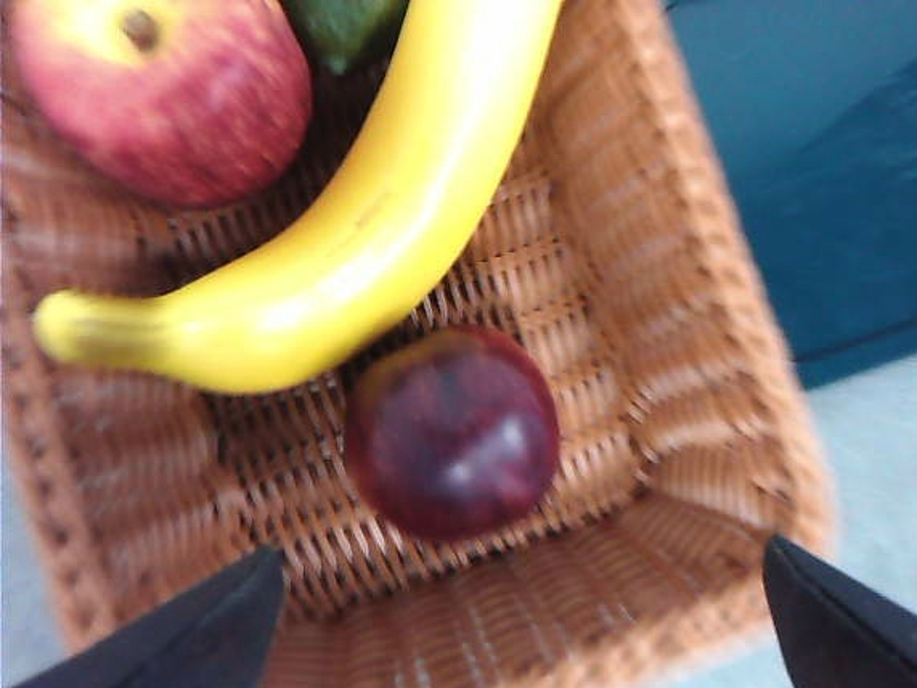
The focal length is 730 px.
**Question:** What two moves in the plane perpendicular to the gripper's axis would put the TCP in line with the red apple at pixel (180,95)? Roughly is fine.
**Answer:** left by 8 centimeters / up by 7 centimeters

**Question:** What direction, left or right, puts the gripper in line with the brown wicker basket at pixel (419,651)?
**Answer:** left

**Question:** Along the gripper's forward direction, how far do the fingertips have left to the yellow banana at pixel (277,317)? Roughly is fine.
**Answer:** roughly 8 centimeters

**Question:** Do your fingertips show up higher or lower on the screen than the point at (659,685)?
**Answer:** higher

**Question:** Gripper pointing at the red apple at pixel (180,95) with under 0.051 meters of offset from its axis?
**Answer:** no

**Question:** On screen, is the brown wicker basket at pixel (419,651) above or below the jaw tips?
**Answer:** below

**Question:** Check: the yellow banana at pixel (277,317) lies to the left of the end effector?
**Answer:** yes

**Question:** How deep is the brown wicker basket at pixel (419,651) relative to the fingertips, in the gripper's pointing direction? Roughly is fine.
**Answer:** roughly 6 centimeters

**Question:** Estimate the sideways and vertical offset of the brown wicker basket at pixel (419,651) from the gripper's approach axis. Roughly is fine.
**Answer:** left by 3 centimeters / down by 7 centimeters

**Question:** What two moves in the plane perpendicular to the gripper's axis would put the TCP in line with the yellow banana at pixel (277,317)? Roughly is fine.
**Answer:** left by 7 centimeters / up by 2 centimeters

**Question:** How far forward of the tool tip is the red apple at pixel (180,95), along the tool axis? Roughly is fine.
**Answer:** roughly 9 centimeters

